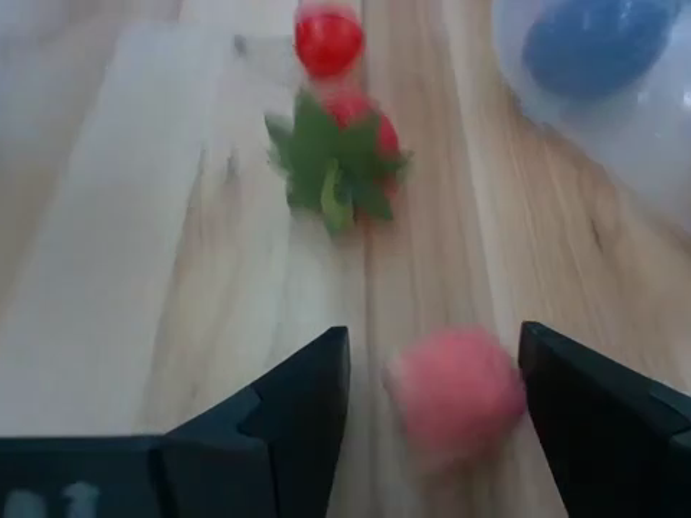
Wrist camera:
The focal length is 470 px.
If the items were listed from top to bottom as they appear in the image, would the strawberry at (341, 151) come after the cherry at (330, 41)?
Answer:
Yes
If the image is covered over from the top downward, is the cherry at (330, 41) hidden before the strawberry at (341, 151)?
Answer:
Yes
